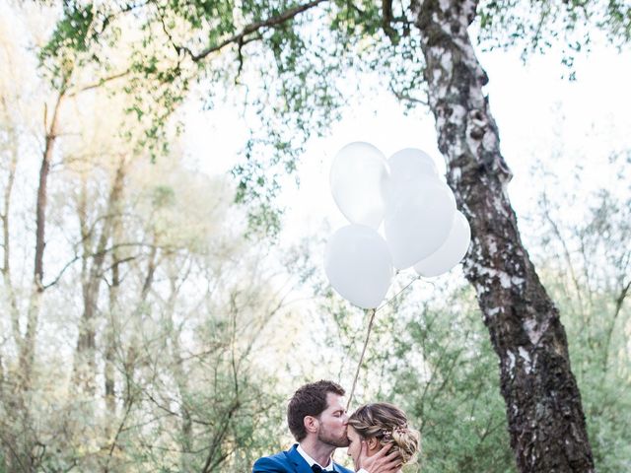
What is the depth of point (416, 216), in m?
2.84
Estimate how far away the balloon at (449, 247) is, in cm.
307.8
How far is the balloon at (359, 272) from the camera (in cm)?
285.4
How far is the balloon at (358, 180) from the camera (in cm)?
309.0
